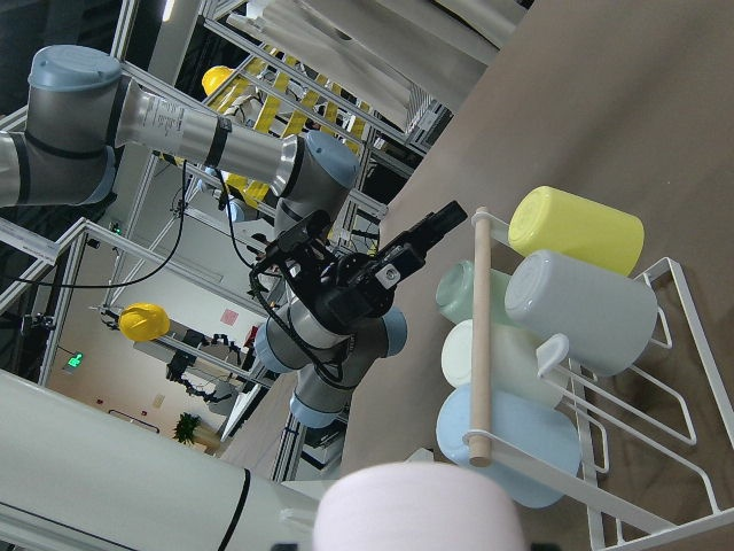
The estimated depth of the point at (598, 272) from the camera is 38 centimetres.
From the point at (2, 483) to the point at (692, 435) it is 65 centimetres.
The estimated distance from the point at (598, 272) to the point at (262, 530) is 47 centimetres.
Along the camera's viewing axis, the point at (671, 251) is 50 centimetres out.
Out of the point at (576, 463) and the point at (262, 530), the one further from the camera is the point at (262, 530).
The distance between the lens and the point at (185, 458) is 63 centimetres.
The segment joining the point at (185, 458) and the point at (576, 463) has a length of 45 centimetres.
